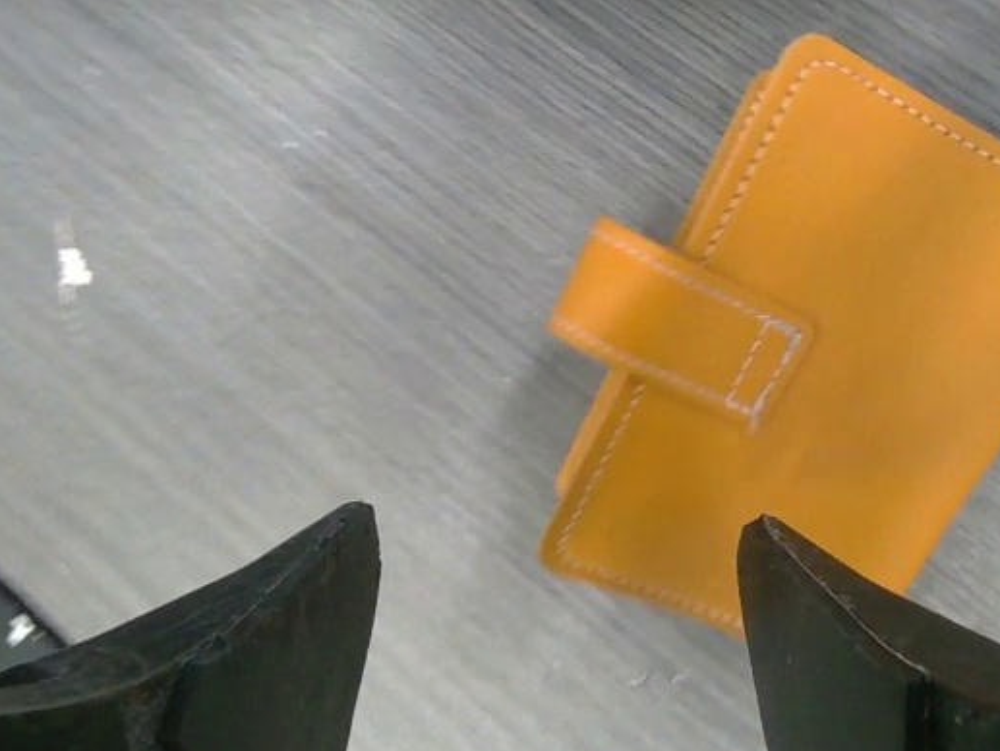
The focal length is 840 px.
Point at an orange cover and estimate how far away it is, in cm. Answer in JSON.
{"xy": [826, 343], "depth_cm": 14.9}
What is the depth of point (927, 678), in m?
0.07
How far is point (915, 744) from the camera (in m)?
0.07
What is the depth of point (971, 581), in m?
0.18
